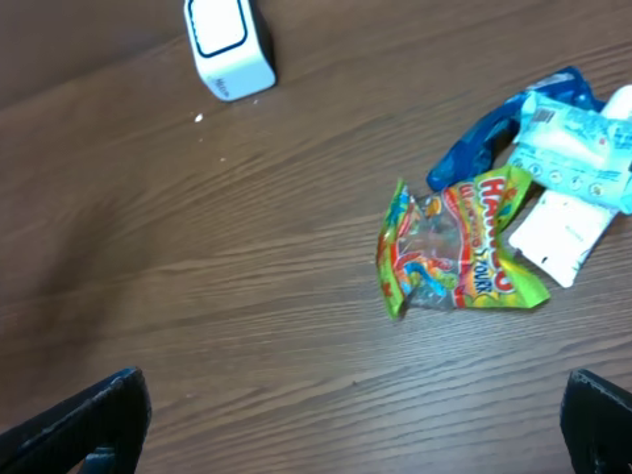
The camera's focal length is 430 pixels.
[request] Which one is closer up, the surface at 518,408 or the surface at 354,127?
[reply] That's the surface at 518,408.
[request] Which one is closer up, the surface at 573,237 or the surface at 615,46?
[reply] That's the surface at 573,237.
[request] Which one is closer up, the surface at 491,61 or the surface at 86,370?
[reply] That's the surface at 491,61.
